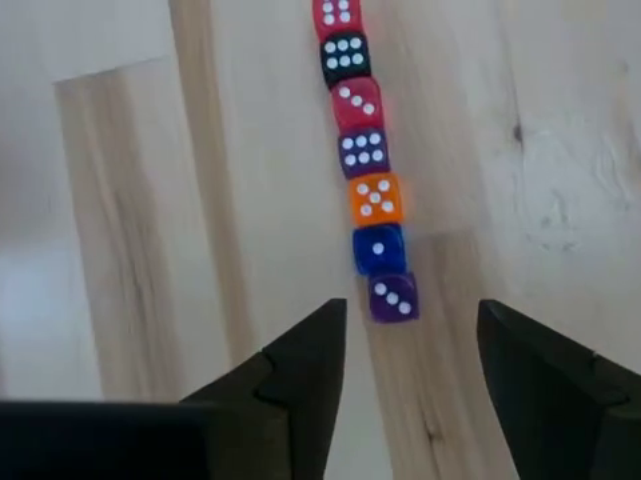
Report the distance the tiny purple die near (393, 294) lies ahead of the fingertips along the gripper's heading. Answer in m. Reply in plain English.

Approximately 0.009 m.

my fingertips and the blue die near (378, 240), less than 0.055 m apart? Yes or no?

Yes

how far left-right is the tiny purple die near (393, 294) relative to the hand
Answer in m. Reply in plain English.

Something like 0.005 m to the left.

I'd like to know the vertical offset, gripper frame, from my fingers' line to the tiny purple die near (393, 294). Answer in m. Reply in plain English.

Approximately 0.001 m up.

